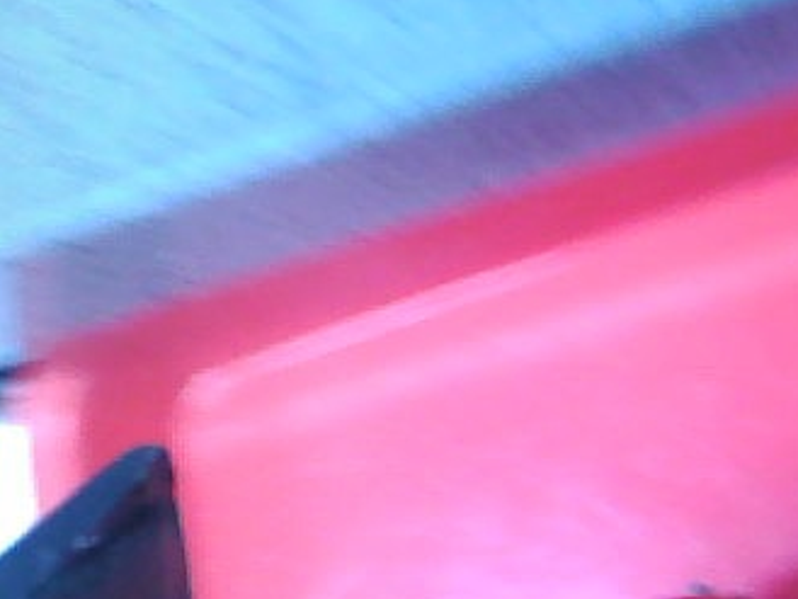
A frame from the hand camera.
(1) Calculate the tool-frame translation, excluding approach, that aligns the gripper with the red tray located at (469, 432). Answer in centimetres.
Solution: It's 1.8 centimeters to the left and 6.8 centimeters down in the gripper's frame.
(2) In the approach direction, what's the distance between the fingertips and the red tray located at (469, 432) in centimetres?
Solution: I'd say 12.7 centimeters.
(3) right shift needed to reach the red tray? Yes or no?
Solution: No
